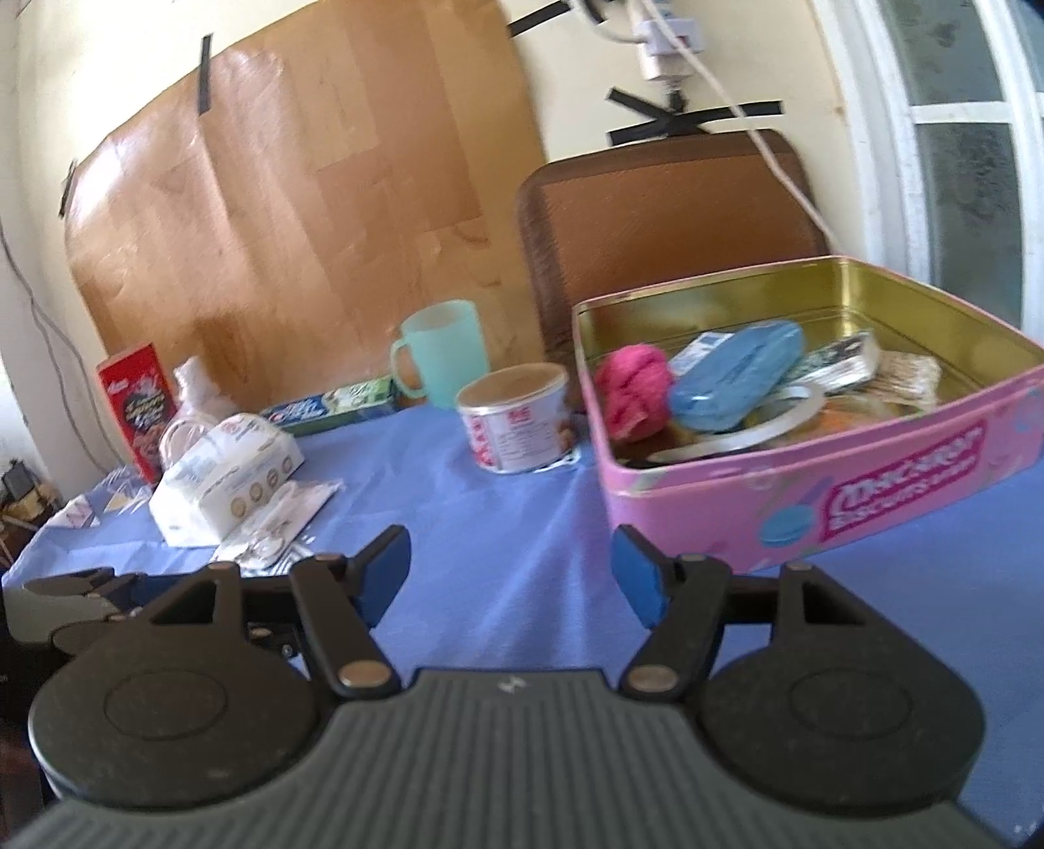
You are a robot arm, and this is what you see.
Say how far the pink yarn ball located at (632, 379) is from the white can located at (513, 411). Roughly 0.084 m.
Let's figure out how wide the white can is. The white can: about 0.073 m.
Which has the larger depth value, the pink yarn ball or the pink biscuit tin located at (759, 508)? The pink yarn ball is deeper.
How far from the camera would you say the white tissue pack is? I'd estimate 0.394 m.
camera to the white can distance pls 0.332 m or so.
